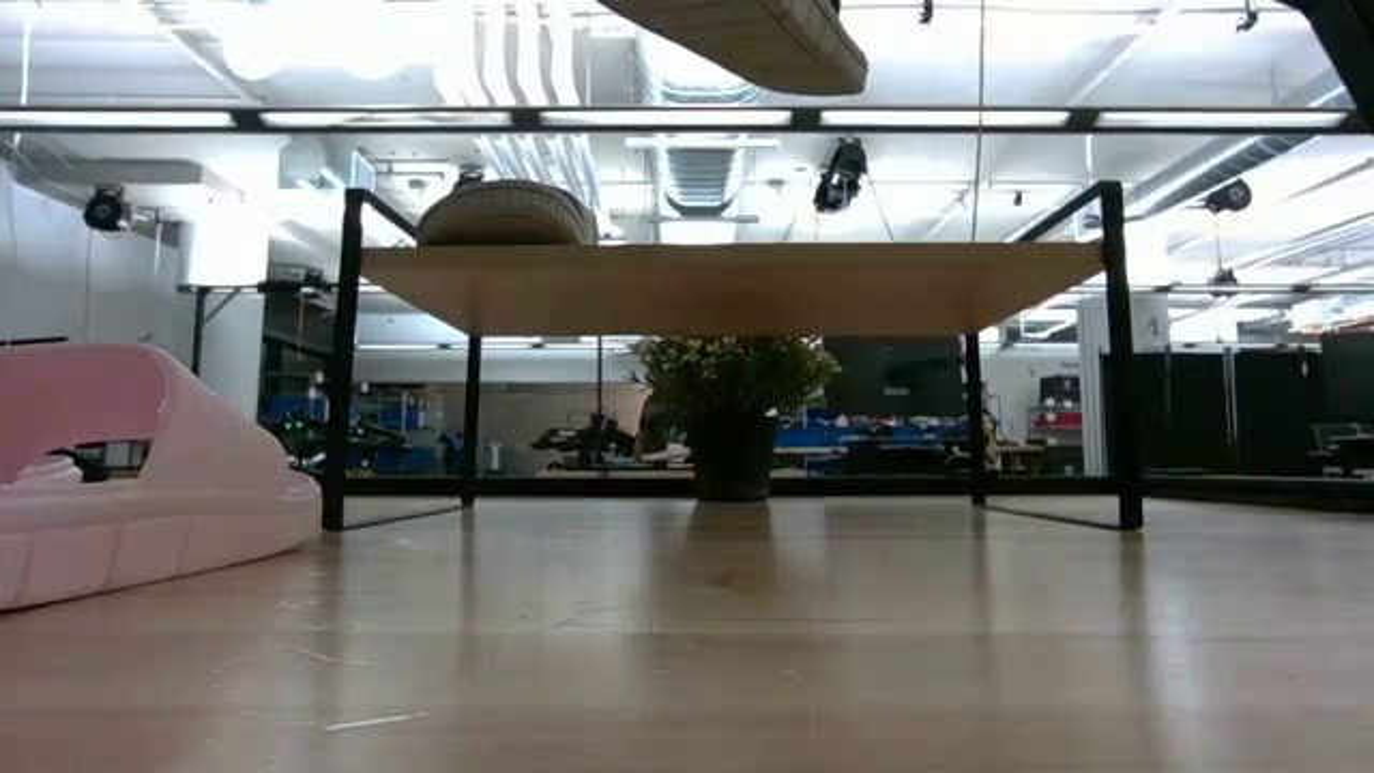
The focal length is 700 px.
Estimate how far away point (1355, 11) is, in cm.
39.9
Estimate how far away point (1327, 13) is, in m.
0.419
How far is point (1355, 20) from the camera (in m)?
0.401
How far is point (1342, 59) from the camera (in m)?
0.421
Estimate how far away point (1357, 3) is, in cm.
39.7
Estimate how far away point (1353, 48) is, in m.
0.410
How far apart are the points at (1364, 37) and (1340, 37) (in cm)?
1.8
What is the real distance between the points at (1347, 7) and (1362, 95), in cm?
5.2
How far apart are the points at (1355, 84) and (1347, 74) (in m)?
0.009
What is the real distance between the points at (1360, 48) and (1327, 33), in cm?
2.6
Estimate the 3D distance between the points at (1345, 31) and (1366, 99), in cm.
4.2
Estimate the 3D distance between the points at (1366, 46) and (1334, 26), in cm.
2.6
